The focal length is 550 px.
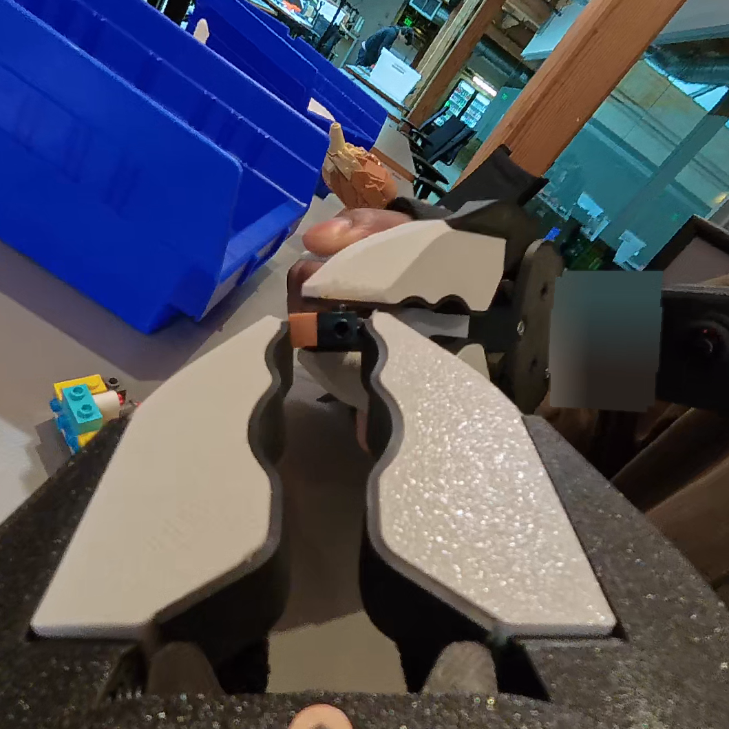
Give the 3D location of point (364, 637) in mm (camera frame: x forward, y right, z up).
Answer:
(215, -1, -106)

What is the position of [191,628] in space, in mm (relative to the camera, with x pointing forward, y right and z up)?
(65, -21, -31)

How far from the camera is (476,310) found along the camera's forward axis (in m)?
0.195

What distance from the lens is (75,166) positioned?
0.760ft

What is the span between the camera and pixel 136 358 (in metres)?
0.256

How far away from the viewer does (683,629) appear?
0.066 meters

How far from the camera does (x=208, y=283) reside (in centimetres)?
24.9

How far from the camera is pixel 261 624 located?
0.249 feet

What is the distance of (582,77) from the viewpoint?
159.3 cm

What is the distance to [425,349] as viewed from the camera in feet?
0.371

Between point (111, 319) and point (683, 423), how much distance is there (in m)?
0.348

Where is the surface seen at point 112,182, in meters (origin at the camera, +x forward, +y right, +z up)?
(0.232, -0.110, 0.079)

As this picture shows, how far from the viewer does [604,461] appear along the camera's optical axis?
1.410 ft
